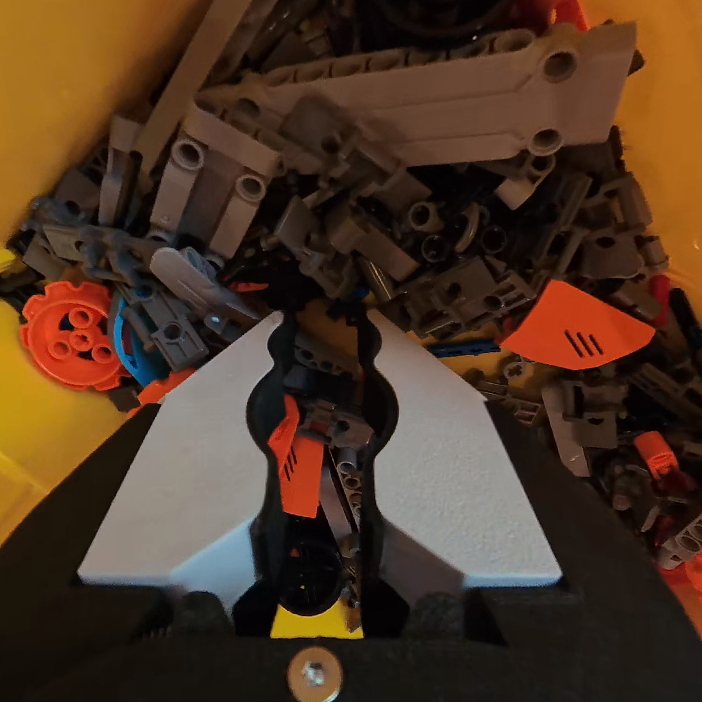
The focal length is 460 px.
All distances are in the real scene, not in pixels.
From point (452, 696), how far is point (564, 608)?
21 mm

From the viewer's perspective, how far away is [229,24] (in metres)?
0.097

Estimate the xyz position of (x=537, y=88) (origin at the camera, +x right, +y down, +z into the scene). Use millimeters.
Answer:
(36, -52, 94)

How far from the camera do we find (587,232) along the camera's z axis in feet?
0.401

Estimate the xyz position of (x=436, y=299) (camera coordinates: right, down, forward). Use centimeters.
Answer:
(2.6, -1.6, 14.4)

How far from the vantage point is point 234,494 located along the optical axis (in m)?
0.074

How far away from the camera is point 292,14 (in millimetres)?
107

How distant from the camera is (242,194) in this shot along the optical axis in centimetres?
11.5

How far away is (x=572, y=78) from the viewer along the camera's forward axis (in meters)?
0.091

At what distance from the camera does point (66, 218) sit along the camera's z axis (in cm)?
13.0

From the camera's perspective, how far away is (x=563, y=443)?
0.534 feet

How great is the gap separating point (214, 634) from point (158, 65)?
125 mm

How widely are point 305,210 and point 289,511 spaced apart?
0.114 m

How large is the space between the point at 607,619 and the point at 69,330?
0.548ft

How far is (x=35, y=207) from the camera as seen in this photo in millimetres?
129

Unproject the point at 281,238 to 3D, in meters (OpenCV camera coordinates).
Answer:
(-0.018, -0.028, 0.114)
